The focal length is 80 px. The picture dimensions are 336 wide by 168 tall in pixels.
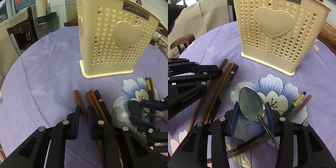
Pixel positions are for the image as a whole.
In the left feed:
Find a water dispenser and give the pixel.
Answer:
[23,32]

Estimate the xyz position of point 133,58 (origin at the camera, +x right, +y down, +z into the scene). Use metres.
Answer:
(0.102, -0.054, 0.135)

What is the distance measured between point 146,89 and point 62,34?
0.354m

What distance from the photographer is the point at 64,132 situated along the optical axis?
0.064 m

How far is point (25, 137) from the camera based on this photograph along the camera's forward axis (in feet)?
0.293

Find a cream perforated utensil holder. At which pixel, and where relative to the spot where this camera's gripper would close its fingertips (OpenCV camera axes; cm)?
(113, 42), offset (4.5, -10.1, -2.9)

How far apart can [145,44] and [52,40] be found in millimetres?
301

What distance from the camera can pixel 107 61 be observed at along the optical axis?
5.36 inches

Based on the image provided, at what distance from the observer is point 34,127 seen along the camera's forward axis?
0.340ft

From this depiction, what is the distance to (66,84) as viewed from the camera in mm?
152

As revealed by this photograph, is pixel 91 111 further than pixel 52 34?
No

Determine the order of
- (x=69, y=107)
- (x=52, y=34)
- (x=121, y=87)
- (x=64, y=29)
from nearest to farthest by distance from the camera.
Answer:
1. (x=69, y=107)
2. (x=121, y=87)
3. (x=52, y=34)
4. (x=64, y=29)

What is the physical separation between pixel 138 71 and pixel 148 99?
8.2cm

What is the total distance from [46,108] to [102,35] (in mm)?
145

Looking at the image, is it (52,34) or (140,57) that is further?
(52,34)

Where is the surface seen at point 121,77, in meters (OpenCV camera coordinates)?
(0.085, -0.016, 0.165)

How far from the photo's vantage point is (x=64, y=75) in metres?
0.165

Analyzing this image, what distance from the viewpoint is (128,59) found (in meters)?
0.137

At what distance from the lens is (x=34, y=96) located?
136 millimetres
